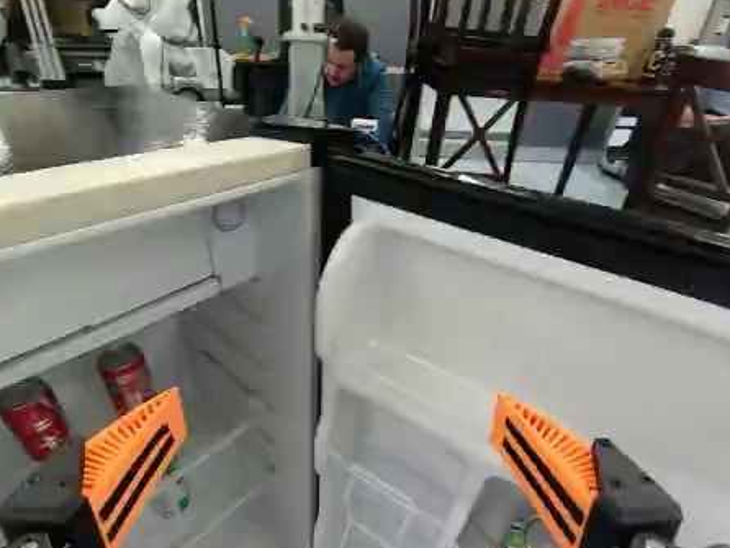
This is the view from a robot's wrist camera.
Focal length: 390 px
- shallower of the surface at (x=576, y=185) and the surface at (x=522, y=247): the surface at (x=522, y=247)
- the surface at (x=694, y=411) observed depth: 24 centimetres
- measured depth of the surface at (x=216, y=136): 34 centimetres
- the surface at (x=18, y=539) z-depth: 9 centimetres
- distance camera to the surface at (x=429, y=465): 35 centimetres
